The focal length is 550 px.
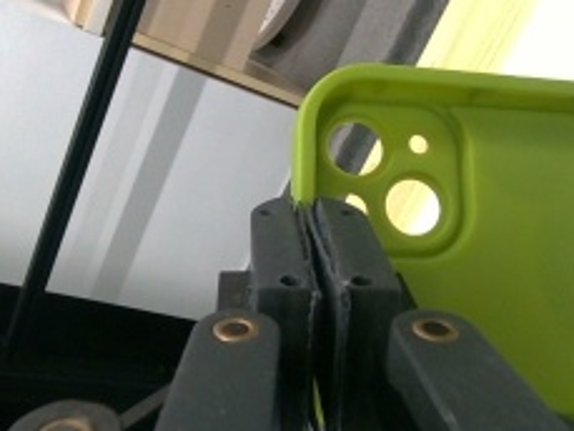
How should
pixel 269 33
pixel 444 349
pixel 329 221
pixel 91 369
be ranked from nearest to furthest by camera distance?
pixel 444 349
pixel 329 221
pixel 91 369
pixel 269 33

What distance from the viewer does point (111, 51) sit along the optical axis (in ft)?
2.996

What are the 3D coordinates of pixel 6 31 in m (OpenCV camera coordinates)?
(-0.584, -0.383, 1.083)

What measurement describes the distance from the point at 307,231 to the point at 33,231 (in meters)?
1.346

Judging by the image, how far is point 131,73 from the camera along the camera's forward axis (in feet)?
4.084

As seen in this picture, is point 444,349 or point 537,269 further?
point 537,269

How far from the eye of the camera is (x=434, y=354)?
6.7 centimetres

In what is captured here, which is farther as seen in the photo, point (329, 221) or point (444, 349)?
point (329, 221)

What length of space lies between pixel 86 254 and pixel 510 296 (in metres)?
1.431

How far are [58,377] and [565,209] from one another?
120.9 cm

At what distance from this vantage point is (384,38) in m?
1.481

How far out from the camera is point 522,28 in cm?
32.2

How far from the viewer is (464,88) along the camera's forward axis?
0.101 metres

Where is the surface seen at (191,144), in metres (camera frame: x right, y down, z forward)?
(-0.247, -0.183, 1.381)

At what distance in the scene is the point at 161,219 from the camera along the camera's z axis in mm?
1447

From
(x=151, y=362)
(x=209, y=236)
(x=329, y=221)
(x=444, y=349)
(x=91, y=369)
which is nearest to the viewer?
(x=444, y=349)

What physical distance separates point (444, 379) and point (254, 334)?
0.024 m

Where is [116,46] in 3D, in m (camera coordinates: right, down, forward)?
(-0.294, -0.290, 0.912)

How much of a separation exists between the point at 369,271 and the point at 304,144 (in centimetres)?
3.0

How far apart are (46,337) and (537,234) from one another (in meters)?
1.237

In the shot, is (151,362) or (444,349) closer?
(444,349)

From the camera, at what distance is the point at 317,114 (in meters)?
0.102

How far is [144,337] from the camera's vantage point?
1.306 metres
